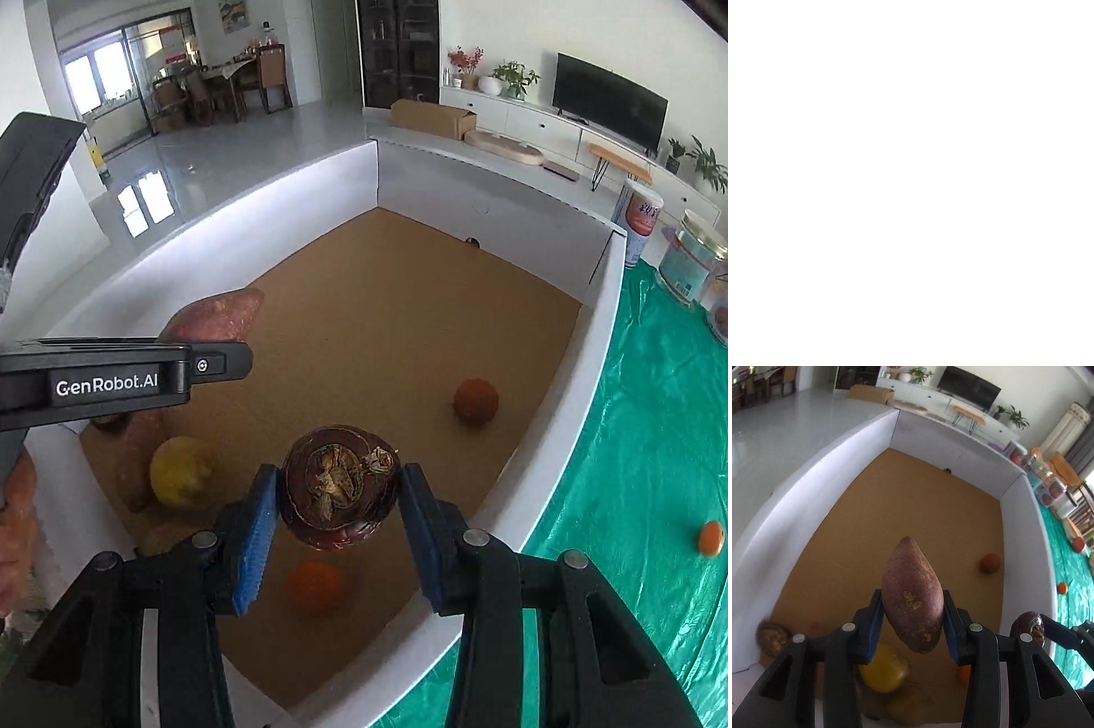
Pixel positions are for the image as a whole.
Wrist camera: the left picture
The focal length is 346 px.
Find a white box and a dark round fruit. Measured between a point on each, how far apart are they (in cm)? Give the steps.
White box: pixel (607, 314), depth ≈ 16.2 cm
Dark round fruit: pixel (339, 486), depth ≈ 10.5 cm
Offset in the image plane ≈ 18.3 cm
Depth offset = 16.2 - 10.5 = 5.7 cm
Total distance = √(offset in the image plane² + depth offset²) = √(18.3² + 5.7²) = 19.2 cm
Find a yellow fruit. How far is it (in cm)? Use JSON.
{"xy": [181, 471], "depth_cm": 18.5}
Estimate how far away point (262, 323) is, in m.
0.30
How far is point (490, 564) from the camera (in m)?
0.06
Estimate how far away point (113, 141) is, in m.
2.89
